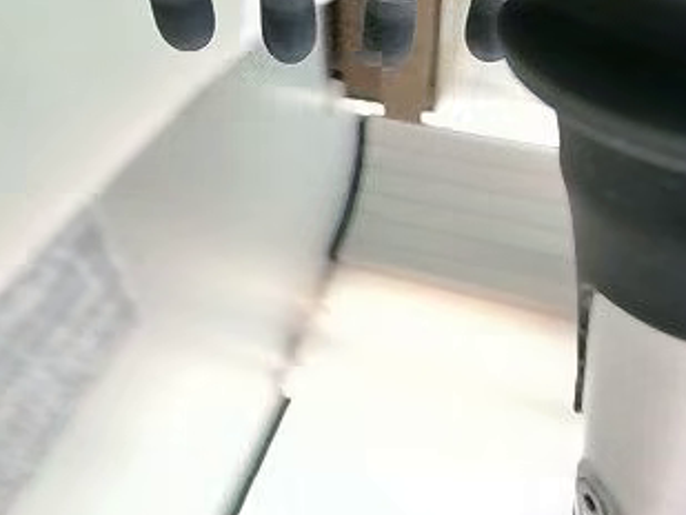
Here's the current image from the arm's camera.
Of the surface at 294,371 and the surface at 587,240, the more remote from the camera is the surface at 294,371.
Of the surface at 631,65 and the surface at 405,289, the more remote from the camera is the surface at 405,289.
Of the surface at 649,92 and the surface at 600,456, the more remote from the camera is the surface at 600,456.
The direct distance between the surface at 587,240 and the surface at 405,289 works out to 2506 mm.
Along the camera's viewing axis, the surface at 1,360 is 1044 mm out.
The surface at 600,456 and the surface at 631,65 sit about 77 mm from each other.
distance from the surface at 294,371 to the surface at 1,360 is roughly 1390 mm
